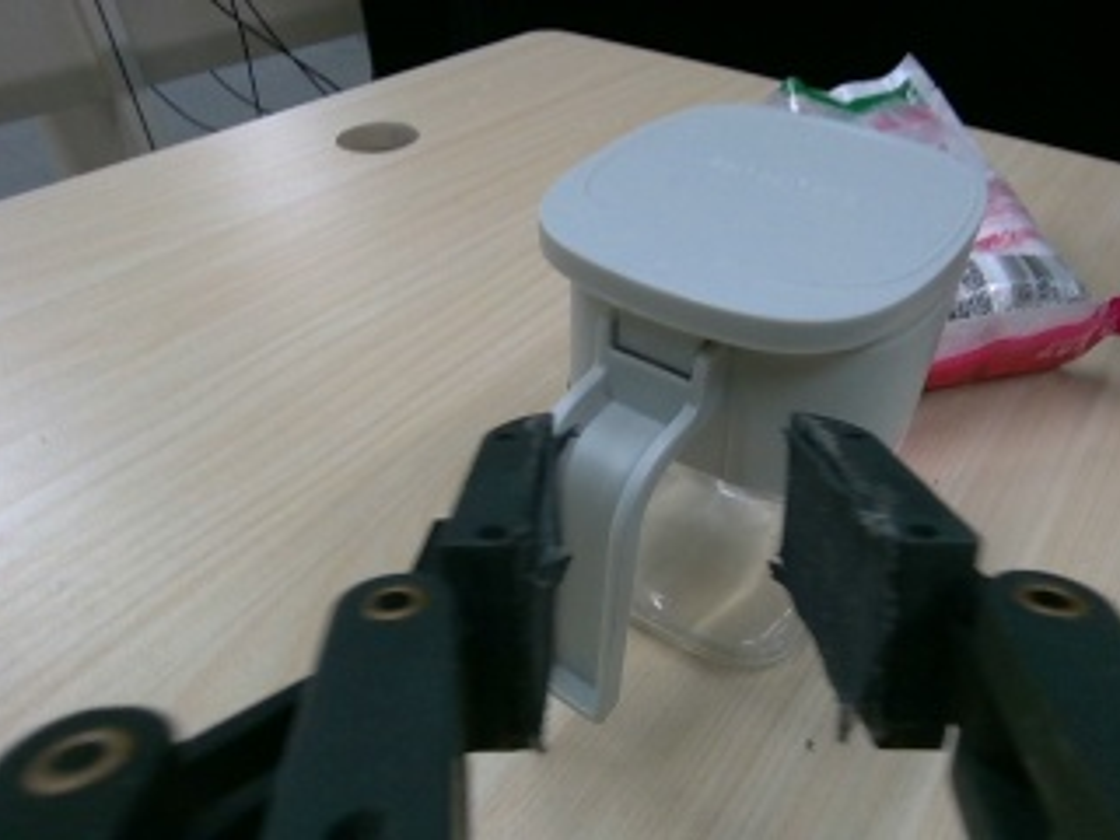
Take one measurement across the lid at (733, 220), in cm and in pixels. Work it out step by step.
Physical size ≈ 7.7 cm
Edge pixels: (556, 178), (958, 275)
Size in pixels = √((958 − 556)² + (275 − 178)²) = 414 px
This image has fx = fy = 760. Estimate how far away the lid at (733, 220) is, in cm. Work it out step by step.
Depth = focal length × physical size / size in pixels = 760 × 7.7 / 414 = 14.1 cm
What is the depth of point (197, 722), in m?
0.184
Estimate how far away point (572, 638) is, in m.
0.151
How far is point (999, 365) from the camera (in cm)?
27.3
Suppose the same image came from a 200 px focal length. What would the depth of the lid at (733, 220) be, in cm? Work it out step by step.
Depth = focal length × physical size / size in pixels = 200 × 7.7 / 414 = 3.7 cm
